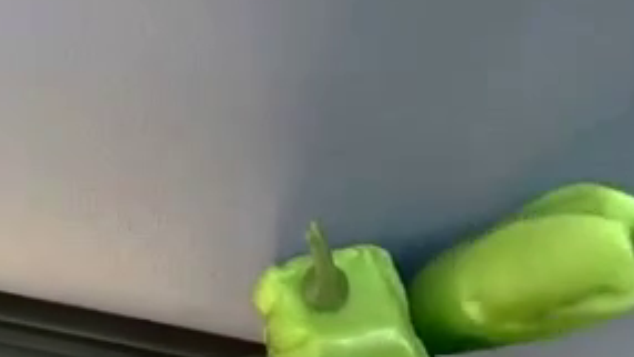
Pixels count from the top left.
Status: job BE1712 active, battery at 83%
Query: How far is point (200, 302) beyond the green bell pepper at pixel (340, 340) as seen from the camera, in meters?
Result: 0.045
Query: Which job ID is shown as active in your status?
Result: BE1712
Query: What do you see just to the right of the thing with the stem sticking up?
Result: Another green pepper
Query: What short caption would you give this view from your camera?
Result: Two green peppers against a grey surface
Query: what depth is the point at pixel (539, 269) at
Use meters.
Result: 0.092
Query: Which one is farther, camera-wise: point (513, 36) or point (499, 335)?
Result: point (499, 335)
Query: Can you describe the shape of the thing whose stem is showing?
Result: Blocky, with a squarish top
